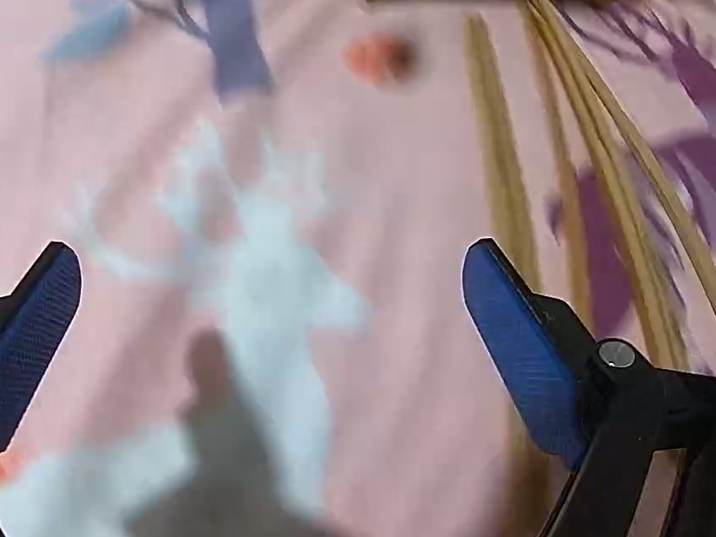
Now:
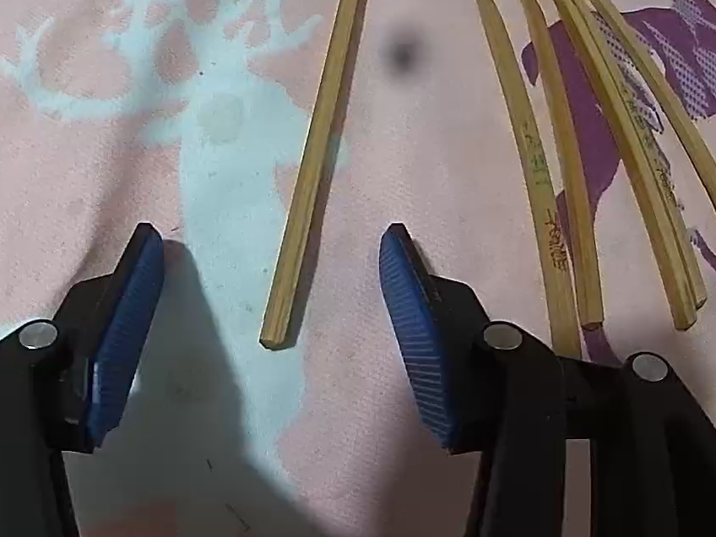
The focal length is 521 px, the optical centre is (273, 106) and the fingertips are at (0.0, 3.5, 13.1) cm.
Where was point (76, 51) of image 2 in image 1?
[130, 208]
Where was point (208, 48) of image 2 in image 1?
[251, 211]
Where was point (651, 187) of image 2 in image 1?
[660, 335]
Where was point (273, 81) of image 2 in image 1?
[310, 244]
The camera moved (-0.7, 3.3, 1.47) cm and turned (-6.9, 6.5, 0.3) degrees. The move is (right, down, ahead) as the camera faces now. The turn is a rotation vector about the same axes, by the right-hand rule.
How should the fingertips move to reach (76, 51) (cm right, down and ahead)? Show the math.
In image 1: (130, 208)
Lens distortion: too large to triangulate
Depth: about 15.6 cm
Right of the camera: about -6.3 cm
Down from the camera: about -1.8 cm
From the fingertips = (right, down, depth) - fingertips = (-6.3, -1.8, 15.6) - (0.0, 3.5, 13.1) = (-6.3, -5.3, 2.5) cm
Is that point where the fingertips would close? no
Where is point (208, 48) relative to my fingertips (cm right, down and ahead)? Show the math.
In image 1: (251, 211)
Lens distortion: small
With the camera's turn undone = (251, 211) rotated by (6.9, -6.5, -0.3) degrees = (192, 148)
Parallax in y = 148 - 48 = 100 px
Pixels from centre = 148 - 106 = 42 px
Depth = (focal length * move down - pixels from centre * move ahead) / parallax = (521 * 3.3 - 42 * 1.47) / 100 = (1719.3 - 61.74) / 100 = 1657.56 / 100 = 16.6 cm
Right of the camera = (x - centre x) * depth / focal length = (208 - 273) * 16.6 / 521 = -2.1 cm
Down from the camera = (y - centre y) * depth / focal length = (48 - 106) * 16.6 / 521 = -1.8 cm
From the fingertips = (right, down, depth) - fingertips = (-2.1, -1.8, 16.6) - (0.0, 3.5, 13.1) = (-2.1, -5.3, 3.5) cm
Is that point where the fingertips would close? no
